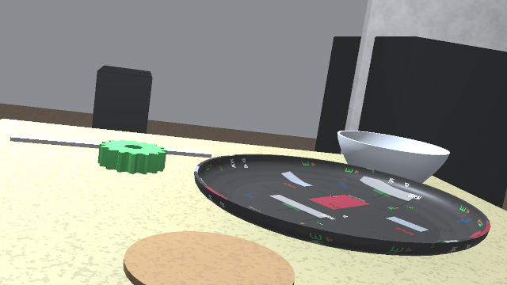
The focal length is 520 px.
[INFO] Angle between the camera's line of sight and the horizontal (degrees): 10
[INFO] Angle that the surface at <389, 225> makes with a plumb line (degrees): 90
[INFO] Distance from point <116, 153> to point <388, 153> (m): 0.26
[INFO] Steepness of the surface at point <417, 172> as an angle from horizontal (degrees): 58
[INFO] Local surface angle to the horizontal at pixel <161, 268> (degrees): 0
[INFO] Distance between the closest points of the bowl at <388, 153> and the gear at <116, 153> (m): 0.19
